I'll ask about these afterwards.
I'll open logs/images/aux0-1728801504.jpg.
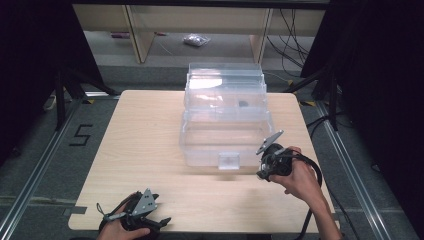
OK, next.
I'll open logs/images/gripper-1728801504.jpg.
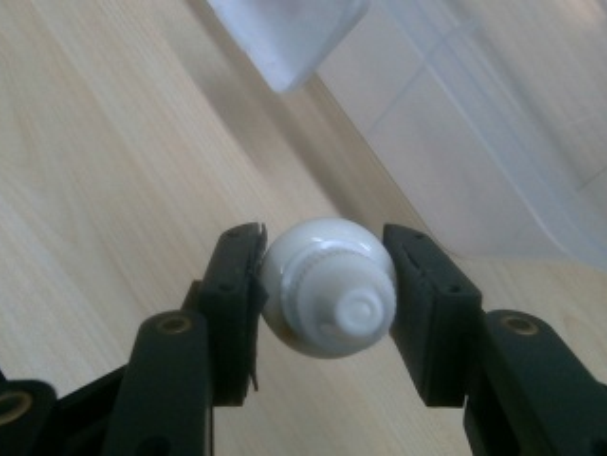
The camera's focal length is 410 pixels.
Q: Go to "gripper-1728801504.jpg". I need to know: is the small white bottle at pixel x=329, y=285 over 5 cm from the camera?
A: Yes
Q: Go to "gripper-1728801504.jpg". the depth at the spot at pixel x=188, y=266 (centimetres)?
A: Somewhere near 20.4 cm.
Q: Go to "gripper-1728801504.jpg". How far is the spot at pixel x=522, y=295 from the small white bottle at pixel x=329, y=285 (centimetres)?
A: That's roughly 19.0 cm.
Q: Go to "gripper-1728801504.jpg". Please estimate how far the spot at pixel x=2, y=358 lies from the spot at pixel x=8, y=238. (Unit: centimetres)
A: Around 5.8 cm.
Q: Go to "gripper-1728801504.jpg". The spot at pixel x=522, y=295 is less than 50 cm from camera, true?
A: Yes
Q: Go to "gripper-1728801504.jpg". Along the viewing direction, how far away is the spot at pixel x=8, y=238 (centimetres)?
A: Looks like 19.4 cm.
